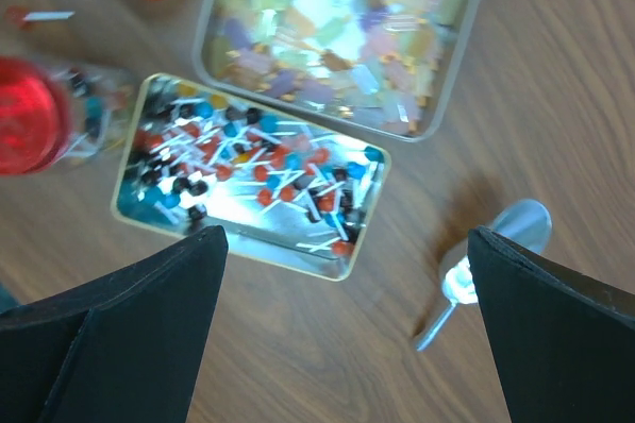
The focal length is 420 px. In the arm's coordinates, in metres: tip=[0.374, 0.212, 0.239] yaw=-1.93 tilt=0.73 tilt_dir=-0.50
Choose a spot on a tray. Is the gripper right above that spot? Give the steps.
Tray: at (214, 158)
Spot straight below the gripper: (317, 166)
Offset right in the picture ~ -0.085 m
Offset up in the picture ~ 0.008 m
Picture right, in the arm's axes = (cos(yaw), sin(yaw)) = (cos(-1.93), sin(-1.93)) = (-0.352, -0.936)
Picture up, in the arm's axes = (-sin(yaw), cos(yaw)) = (0.936, -0.352)
Move = offset right * picture right + offset up * picture up = -0.085 * (-0.352, -0.936) + 0.008 * (0.936, -0.352) = (0.037, 0.077) m
Target = tip + move = (0.374, 0.212) + (0.037, 0.077) = (0.411, 0.289) m
Length of the move = sqrt(0.037**2 + 0.077**2) = 0.085 m
Lined up (within 0.02 m)? 0.085 >= 0.02, so no
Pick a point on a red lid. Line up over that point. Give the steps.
Red lid: at (34, 116)
Spot straight below the gripper: (317, 166)
Offset right in the picture ~ -0.153 m
Offset up in the picture ~ 0.043 m
Picture right, in the arm's axes = (cos(yaw), sin(yaw)) = (cos(-1.93), sin(-1.93)) = (-0.352, -0.936)
Picture up, in the arm's axes = (-sin(yaw), cos(yaw)) = (0.936, -0.352)
Move = offset right * picture right + offset up * picture up = -0.153 * (-0.352, -0.936) + 0.043 * (0.936, -0.352) = (0.094, 0.128) m
Target = tip + move = (0.374, 0.212) + (0.094, 0.128) = (0.468, 0.340) m
Length of the move = sqrt(0.094**2 + 0.128**2) = 0.159 m
Lined up before the move (within 0.02 m)? 0.159 >= 0.02, so no
